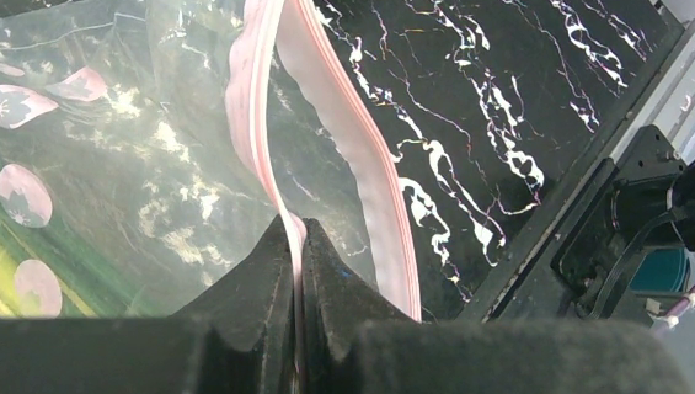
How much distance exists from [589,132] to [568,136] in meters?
0.03

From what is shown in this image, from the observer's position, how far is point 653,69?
0.57m

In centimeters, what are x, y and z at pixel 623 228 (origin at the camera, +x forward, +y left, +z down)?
(47.7, -23.6, 2.6)

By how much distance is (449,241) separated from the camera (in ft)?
1.39

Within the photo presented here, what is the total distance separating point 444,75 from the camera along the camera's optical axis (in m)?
0.44

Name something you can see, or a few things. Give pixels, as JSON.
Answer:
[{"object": "crinkly clear zip-top bag", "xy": [100, 148]}]

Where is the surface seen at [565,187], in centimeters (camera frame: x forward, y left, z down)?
(48.7, -19.2, -0.9)

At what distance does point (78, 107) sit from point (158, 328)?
314mm

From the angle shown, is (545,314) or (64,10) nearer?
(64,10)

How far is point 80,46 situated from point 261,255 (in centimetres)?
27.6

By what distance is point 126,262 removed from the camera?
309 mm

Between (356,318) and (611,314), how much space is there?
474mm

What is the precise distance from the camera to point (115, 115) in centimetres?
31.1

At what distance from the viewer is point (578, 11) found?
527 millimetres

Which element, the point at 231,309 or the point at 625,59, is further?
the point at 625,59

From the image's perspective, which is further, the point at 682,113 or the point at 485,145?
the point at 682,113

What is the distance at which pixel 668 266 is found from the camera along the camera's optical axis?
50.4 cm

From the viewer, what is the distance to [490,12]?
0.47 metres
